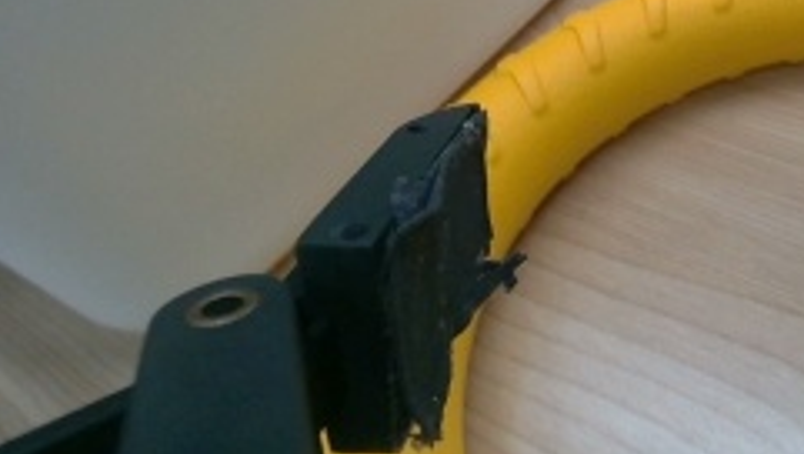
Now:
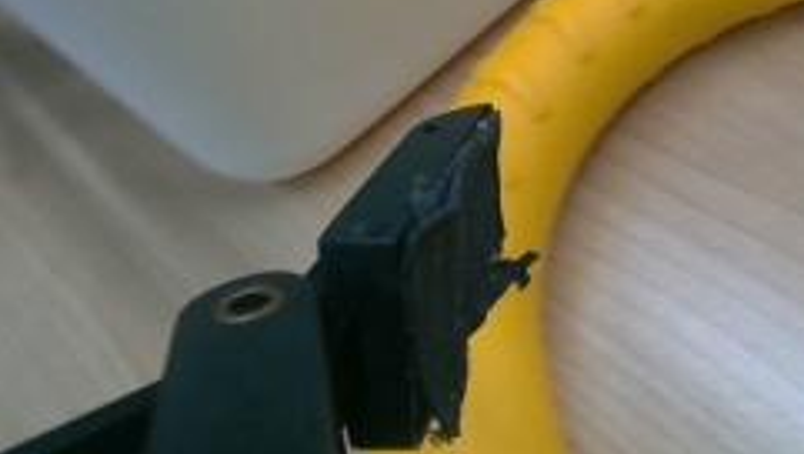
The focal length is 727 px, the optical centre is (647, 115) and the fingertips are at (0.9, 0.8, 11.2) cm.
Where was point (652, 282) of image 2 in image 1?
[581, 383]
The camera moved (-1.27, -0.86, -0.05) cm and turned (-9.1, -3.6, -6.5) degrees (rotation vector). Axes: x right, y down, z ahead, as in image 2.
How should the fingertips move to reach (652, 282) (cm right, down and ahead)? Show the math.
Same point in image 1: (581, 383)
Lens distortion: small
Corrected for the turn = (581, 383) rotated by (9.1, 3.6, 6.5) degrees = (607, 251)
Parallax in x = 607 - 652 = -45 px
Pixels from centre = 607 - 647 = -40 px
Depth = (focal length * move right - pixels from centre * move ahead) / parallax = (727 * (-1.27) - (-40) * (-0.05)) / (-45) = (-923.29 - 2) / (-45) = -925.29 / (-45) = 20.6 cm
Right of the camera = (x - centre x) * depth / focal length = (652 - 647) * 20.6 / 727 = 0.1 cm
Down from the camera = (y - centre y) * depth / focal length = (282 - 115) * 20.6 / 727 = 4.7 cm
Offset = (right, down, depth) - fingertips = (0.1, 4.7, 20.6) - (0.9, 0.8, 11.2) = (-0.8, 3.9, 9.4) cm
Is that point where the fingertips would close? no
